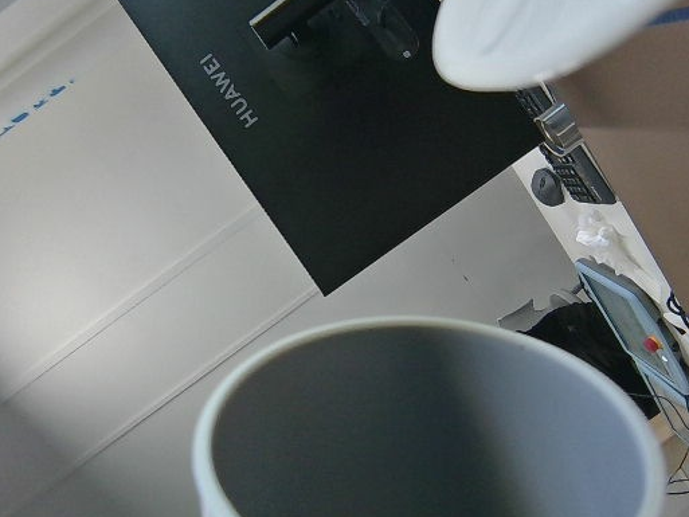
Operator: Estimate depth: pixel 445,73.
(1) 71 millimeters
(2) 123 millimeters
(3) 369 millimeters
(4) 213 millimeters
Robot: (2) 123 millimeters
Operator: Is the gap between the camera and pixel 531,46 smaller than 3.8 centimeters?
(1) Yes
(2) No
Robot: (2) No
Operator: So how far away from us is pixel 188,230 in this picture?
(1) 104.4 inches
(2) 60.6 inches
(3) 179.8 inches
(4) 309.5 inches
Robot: (1) 104.4 inches
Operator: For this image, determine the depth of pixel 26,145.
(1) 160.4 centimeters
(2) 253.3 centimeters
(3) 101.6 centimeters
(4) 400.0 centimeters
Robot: (2) 253.3 centimeters
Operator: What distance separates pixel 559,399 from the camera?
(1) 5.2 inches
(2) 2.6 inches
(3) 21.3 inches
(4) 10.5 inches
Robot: (1) 5.2 inches
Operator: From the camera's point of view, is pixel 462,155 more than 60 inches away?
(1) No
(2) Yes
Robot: (1) No
